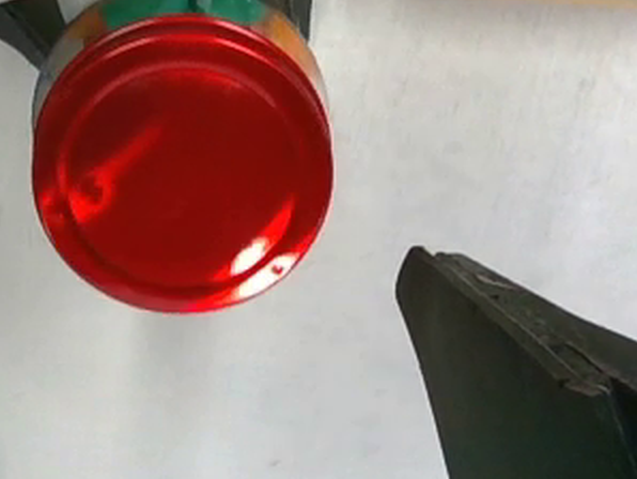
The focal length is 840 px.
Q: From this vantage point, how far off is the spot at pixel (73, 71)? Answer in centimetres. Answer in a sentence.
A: The distance between the lens and the spot at pixel (73, 71) is 16.0 cm.
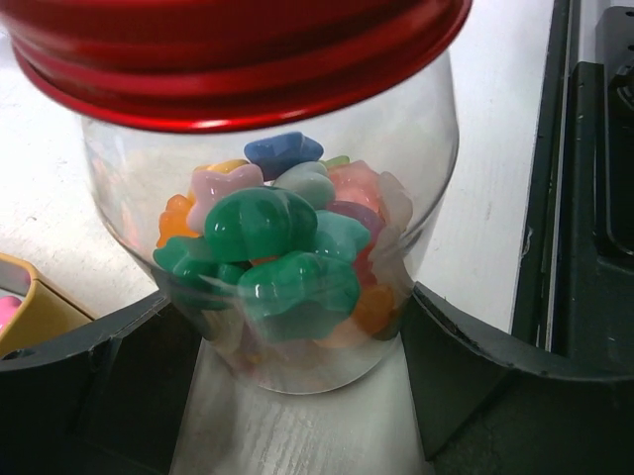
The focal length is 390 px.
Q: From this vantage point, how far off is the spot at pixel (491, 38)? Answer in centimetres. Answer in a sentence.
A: The distance between the lens and the spot at pixel (491, 38) is 24.9 cm.
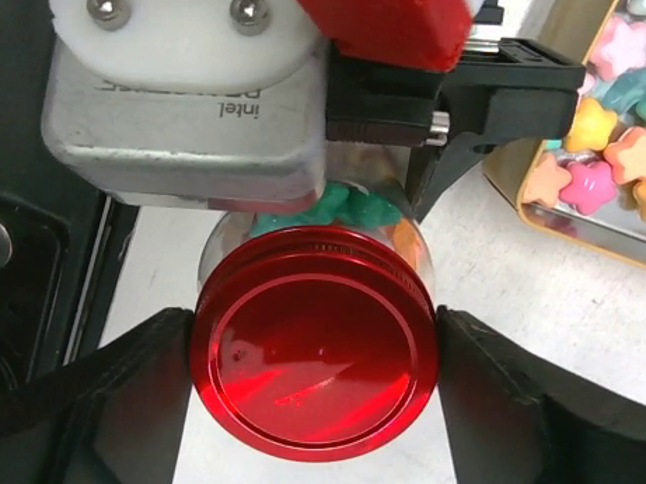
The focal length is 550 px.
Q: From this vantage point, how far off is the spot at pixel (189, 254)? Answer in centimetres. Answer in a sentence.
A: The distance between the lens and the spot at pixel (189, 254) is 26.6 cm.
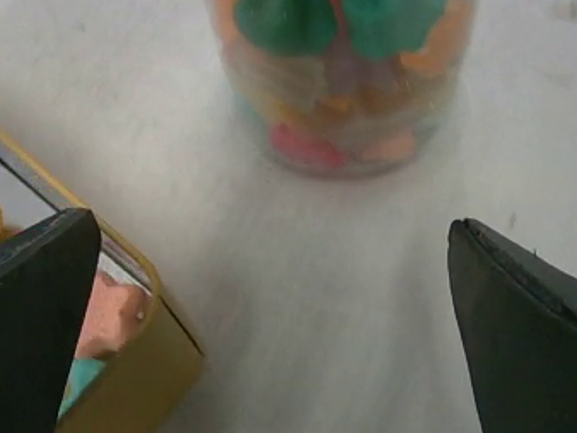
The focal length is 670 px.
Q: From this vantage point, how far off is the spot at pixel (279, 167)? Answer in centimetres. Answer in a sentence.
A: The distance between the lens and the spot at pixel (279, 167) is 21.0 cm.
